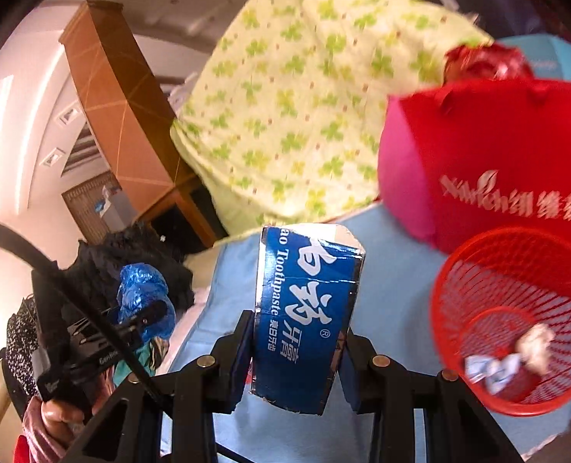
At what distance from the camera does point (277, 240) appear? Answer in a sentence. Point (277, 240) sits 9.1 centimetres from the camera.
Give me the depth of point (182, 245). Answer in a sentence. From where the picture was taken, point (182, 245) is about 123.7 centimetres away.
Range to point (193, 126)? Answer in a sentence. In camera coordinates, point (193, 126) has a depth of 112.2 centimetres.
Looking at this photo, would you say point (405, 297) is nearer to the camera than point (151, 307)? Write 1 for yes and 0 for no. 0
Which of these two is further from the camera: point (374, 233), point (120, 112)? Answer in a sentence. Ranking point (374, 233) and point (120, 112) by depth, the farther comes out as point (120, 112).
how far apart point (182, 245) and point (193, 126)
Answer in a sentence. The segment joining point (182, 245) and point (193, 126) has a length of 65.8 centimetres.
